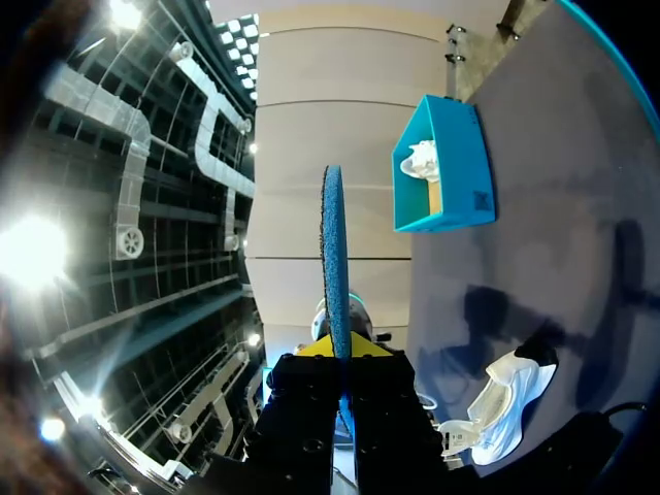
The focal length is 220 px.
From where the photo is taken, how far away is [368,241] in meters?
1.771

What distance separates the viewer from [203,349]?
14.054 feet

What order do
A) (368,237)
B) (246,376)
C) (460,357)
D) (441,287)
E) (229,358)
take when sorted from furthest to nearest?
(246,376) → (229,358) → (368,237) → (441,287) → (460,357)

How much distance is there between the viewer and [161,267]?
327.9 centimetres

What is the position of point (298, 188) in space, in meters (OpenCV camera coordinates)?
(-0.417, -0.590, 1.870)

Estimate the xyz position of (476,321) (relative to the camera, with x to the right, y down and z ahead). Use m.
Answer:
(0.326, 0.167, 0.445)

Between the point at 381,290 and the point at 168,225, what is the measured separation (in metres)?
4.407

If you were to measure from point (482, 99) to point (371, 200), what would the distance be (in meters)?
1.524

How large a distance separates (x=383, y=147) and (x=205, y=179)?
4.590m

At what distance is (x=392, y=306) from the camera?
1.945 m

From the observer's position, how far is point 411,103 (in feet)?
5.198

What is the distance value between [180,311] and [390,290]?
15.043 ft

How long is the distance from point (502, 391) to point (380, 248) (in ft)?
5.039

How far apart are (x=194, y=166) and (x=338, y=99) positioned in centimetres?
397.5

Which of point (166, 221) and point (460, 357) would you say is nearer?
point (460, 357)

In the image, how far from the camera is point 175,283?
12.300 ft

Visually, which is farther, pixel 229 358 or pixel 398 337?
pixel 229 358

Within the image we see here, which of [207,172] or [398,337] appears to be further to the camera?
[207,172]

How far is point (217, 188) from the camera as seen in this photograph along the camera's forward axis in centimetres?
483.2

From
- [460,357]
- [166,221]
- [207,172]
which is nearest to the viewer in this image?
[460,357]

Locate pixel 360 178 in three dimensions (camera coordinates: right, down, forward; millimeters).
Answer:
(141, -670, 1866)

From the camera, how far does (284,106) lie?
1.576 meters

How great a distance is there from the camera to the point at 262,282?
5.949ft
